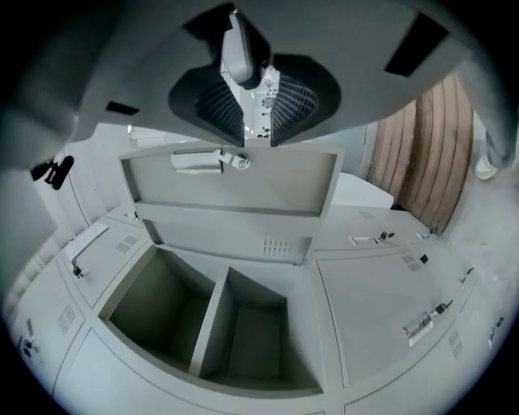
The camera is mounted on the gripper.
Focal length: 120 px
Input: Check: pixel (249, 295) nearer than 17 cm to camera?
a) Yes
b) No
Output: b
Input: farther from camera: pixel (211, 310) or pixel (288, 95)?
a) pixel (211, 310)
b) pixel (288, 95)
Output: a
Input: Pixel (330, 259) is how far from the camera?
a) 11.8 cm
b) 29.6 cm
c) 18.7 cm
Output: b
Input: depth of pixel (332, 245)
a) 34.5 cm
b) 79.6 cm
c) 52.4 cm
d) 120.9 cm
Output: a
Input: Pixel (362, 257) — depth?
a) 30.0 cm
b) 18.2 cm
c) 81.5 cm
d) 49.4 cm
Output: a
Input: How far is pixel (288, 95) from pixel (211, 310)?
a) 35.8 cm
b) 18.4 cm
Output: a
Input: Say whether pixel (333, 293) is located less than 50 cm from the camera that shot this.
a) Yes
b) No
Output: a
